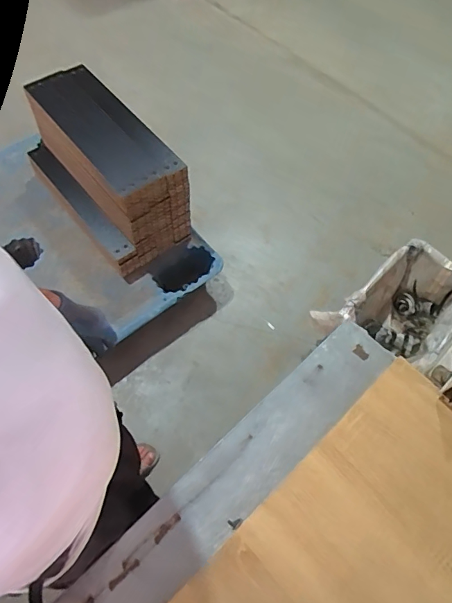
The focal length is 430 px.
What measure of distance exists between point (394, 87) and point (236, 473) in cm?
235.6

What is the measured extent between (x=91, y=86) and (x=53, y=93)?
132 mm

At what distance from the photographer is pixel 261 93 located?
7.090ft

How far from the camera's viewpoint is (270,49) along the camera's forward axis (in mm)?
2361

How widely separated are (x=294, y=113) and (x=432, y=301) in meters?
1.13

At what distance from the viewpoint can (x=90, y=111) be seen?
4.621ft

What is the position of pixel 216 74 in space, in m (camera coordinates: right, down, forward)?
(-0.049, -1.181, 2.230)

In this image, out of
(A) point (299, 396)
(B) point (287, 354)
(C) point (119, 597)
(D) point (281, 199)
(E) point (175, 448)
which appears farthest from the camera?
(D) point (281, 199)

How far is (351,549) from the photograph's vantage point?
0.58m

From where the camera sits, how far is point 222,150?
1975 millimetres

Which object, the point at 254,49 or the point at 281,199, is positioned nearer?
the point at 281,199

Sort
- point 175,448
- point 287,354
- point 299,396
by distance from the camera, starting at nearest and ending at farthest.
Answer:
1. point 299,396
2. point 175,448
3. point 287,354

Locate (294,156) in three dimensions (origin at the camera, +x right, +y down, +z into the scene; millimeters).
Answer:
(314, -667, 1970)

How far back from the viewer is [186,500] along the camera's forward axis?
0.61 metres

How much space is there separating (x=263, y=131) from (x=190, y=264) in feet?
2.89

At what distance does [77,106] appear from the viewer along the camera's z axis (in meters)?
1.41

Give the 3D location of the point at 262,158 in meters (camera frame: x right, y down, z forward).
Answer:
(0.167, -0.657, 1.969)

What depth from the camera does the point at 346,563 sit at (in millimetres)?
573

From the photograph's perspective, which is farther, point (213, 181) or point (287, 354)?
point (213, 181)

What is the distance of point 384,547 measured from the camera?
1.917 ft

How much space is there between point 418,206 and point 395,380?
138.9 cm

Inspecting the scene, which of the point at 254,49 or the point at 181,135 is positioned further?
the point at 254,49

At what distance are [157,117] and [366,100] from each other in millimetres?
1064
